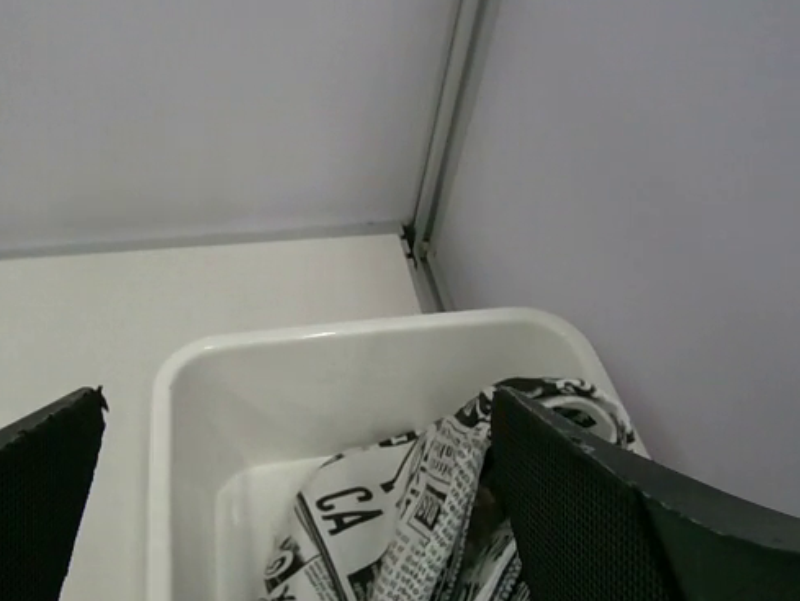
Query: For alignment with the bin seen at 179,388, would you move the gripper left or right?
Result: left
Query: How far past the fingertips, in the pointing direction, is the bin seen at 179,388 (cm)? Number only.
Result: 13.6
